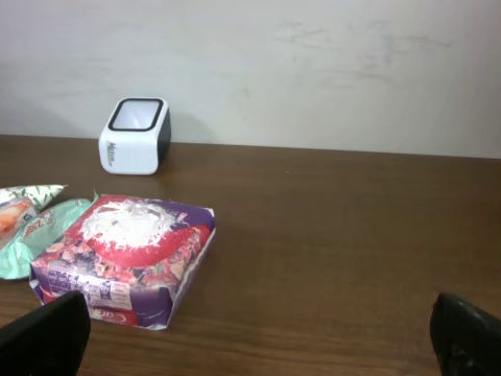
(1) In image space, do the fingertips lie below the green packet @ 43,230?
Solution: Yes.
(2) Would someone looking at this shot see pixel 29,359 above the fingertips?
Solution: No.
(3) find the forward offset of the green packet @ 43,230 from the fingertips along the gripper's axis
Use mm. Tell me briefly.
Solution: 213 millimetres in the pointing direction.
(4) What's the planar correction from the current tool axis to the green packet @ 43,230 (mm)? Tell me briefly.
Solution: Shift 212 millimetres left and 107 millimetres down.
